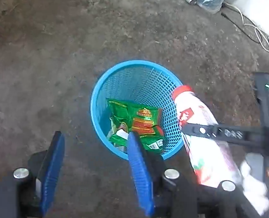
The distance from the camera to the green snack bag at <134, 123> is 554 millimetres.
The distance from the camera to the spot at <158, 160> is 93 millimetres.
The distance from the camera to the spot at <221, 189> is 75 millimetres.
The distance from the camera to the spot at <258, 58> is 989 millimetres.
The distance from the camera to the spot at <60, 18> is 711 millimetres.
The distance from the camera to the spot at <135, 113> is 564 millimetres.
